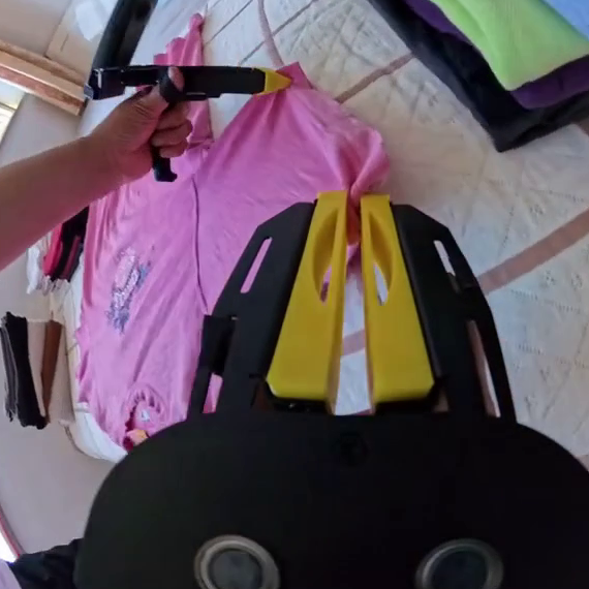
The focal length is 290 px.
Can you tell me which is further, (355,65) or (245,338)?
(355,65)

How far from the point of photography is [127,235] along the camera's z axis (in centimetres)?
44.5

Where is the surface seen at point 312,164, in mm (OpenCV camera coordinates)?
(13, -107, 223)

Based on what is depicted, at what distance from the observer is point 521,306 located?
0.424 ft

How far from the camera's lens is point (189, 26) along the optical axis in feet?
1.457

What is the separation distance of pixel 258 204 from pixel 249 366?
0.211 metres

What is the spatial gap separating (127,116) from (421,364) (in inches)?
10.92

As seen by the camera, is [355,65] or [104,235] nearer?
[355,65]

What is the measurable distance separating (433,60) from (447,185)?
9.7 cm

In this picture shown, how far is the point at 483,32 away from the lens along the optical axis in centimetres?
6.3

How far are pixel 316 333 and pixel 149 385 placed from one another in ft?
1.254

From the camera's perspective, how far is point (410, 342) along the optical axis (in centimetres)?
6.9

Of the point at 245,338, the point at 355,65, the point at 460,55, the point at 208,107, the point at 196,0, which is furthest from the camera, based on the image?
the point at 196,0

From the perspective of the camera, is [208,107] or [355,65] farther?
[208,107]

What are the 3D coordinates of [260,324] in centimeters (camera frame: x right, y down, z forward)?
(-0.9, 0.8, 7.8)

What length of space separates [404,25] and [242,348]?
0.251 metres

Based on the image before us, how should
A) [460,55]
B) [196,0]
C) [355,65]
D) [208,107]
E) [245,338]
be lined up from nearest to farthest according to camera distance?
[245,338]
[460,55]
[355,65]
[208,107]
[196,0]

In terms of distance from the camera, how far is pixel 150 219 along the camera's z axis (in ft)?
1.287

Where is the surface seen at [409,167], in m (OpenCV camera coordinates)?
(0.078, -0.085, 0.172)

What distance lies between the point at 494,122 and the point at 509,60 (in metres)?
0.064

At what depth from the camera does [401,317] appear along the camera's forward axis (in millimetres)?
73

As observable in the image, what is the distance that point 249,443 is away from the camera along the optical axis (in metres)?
0.054

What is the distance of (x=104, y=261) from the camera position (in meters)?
0.505
